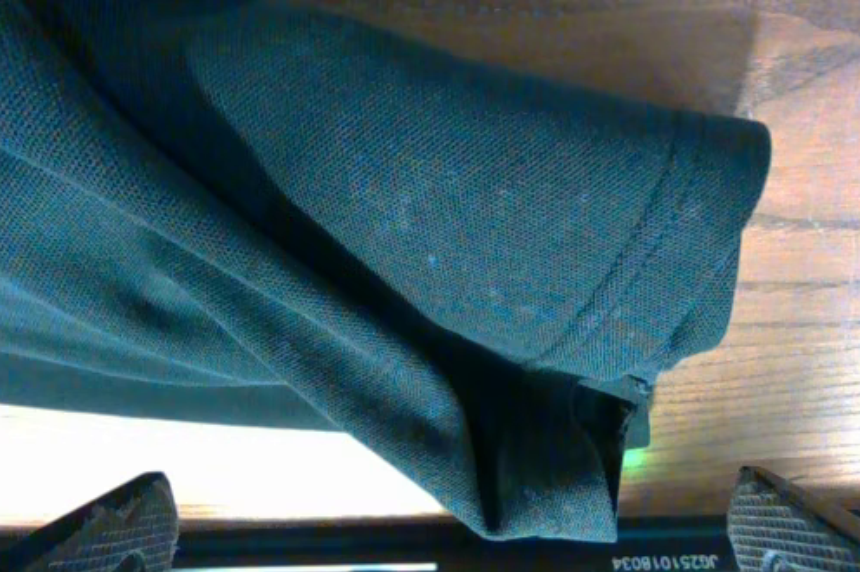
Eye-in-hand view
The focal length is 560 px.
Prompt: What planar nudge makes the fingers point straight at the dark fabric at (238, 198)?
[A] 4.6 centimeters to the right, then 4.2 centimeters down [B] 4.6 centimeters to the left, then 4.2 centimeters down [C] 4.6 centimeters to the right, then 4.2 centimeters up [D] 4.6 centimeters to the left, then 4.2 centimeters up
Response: [D] 4.6 centimeters to the left, then 4.2 centimeters up

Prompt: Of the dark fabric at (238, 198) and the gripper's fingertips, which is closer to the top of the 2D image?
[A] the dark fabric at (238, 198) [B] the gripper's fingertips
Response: [A] the dark fabric at (238, 198)

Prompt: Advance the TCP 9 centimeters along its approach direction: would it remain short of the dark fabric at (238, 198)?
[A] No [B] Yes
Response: [A] No

